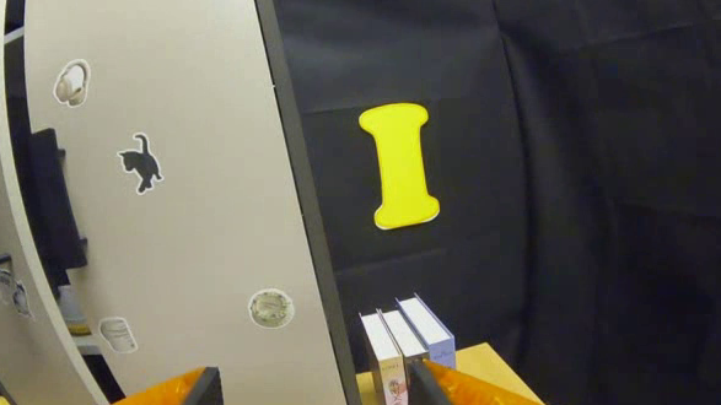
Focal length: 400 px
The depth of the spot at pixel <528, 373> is ninety-six centimetres.
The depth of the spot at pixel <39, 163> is twenty-five centimetres.
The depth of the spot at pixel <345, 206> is eighty centimetres.
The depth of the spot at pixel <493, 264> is ninety-two centimetres.
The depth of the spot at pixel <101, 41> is twenty-eight centimetres.
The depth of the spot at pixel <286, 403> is thirty-seven centimetres.
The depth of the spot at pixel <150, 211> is thirty-one centimetres.
